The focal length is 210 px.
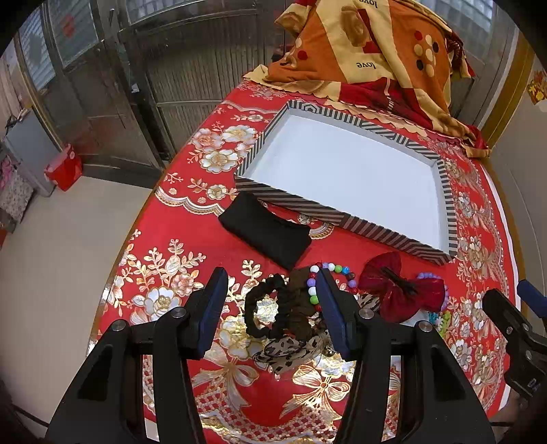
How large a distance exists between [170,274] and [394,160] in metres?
0.410

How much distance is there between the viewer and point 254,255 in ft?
0.819

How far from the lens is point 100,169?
1458mm

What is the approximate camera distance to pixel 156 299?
0.720 feet

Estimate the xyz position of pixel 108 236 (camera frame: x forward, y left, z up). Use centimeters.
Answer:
(117.0, 115.6, -9.0)

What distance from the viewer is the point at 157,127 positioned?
3.435 ft

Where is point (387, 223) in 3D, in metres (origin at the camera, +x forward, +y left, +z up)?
(0.268, -0.167, 0.001)

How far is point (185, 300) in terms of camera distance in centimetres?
22.0

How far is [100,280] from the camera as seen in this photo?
1.018 metres

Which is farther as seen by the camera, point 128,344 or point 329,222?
point 329,222

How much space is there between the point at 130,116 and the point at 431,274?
136.2 cm

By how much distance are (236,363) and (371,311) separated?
6.94 inches

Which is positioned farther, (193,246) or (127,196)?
(127,196)

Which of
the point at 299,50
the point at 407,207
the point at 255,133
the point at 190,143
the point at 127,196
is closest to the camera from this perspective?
the point at 407,207

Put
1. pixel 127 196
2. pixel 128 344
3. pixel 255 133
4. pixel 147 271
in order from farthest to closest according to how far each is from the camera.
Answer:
pixel 127 196 → pixel 255 133 → pixel 147 271 → pixel 128 344

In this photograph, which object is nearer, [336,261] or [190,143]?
[336,261]

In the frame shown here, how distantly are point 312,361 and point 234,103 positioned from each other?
1.611ft

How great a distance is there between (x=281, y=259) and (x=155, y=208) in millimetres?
194

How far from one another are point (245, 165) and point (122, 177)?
1648 millimetres

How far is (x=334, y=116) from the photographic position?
0.357 meters

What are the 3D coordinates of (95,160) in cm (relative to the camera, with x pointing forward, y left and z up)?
(140.1, 165.3, 59.8)

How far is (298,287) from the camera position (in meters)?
0.204

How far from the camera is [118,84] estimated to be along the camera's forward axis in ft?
2.243
